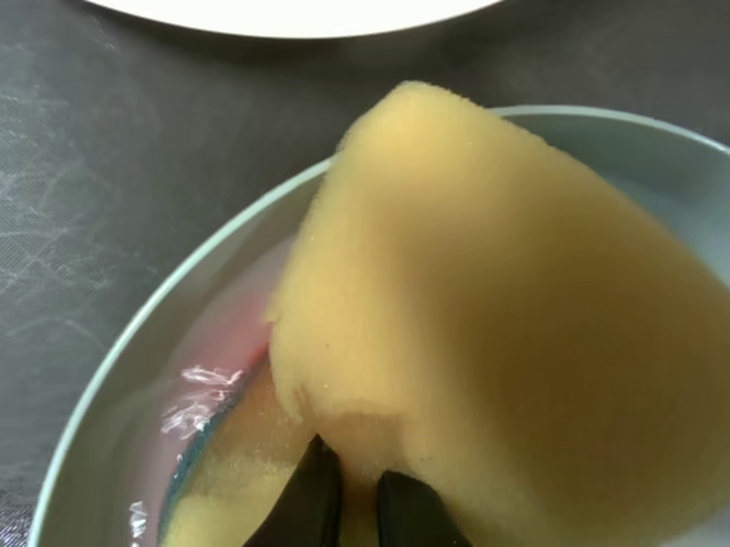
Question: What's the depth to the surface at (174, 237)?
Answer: 10.0 centimeters

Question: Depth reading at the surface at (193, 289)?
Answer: 10.0 centimeters

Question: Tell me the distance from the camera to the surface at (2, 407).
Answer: 9.7 centimeters

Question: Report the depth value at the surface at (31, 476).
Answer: 9.9 centimeters

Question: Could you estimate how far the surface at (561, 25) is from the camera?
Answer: 11.1 centimeters

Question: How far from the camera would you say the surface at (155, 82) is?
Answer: 9.7 centimeters

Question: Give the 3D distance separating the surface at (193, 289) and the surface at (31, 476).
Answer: 5.1 centimeters

